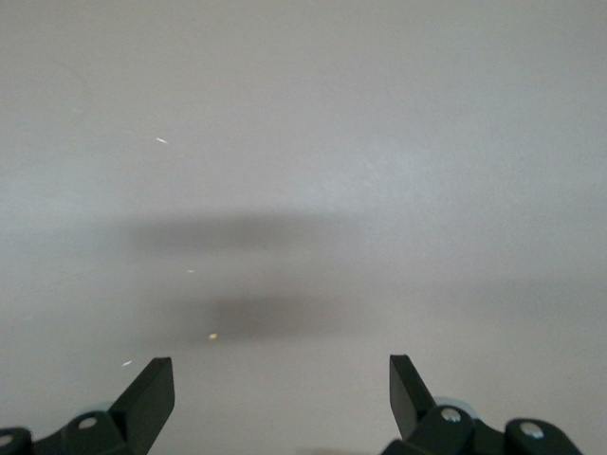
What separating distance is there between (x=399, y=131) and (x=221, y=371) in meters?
0.26

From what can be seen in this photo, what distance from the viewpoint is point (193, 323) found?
324 mm

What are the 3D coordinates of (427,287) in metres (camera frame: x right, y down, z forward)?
(0.105, 0.051, 0.318)

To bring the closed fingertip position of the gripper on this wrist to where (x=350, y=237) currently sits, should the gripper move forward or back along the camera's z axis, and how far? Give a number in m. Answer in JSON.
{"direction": "forward", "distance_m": 0.152}

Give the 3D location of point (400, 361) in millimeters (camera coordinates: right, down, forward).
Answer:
(36, 51, 139)

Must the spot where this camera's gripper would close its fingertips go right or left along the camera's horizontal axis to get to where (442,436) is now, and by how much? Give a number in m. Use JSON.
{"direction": "right", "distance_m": 0.046}

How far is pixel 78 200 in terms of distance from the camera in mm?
318

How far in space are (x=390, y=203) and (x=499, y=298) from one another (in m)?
0.13

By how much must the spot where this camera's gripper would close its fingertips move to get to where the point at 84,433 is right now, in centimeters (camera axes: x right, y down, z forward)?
(-4.9, -0.4, -6.5)

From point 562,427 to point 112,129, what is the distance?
18.71 inches

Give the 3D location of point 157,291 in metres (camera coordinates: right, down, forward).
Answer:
(-0.130, 0.055, 0.322)

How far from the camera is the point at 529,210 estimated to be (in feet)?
1.02

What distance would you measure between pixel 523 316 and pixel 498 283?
37 millimetres

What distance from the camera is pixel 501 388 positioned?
12.71 inches

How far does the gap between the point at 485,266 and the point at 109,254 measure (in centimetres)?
32.8

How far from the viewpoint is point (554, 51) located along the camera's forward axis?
0.30 meters

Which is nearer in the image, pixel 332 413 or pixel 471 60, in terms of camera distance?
pixel 471 60

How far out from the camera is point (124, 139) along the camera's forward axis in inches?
12.34

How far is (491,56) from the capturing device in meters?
0.30

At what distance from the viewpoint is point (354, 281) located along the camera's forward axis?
318 millimetres

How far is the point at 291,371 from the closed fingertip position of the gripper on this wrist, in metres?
0.17

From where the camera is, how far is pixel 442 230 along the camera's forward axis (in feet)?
1.03

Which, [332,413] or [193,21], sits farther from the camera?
[332,413]

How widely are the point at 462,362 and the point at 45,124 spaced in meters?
0.42
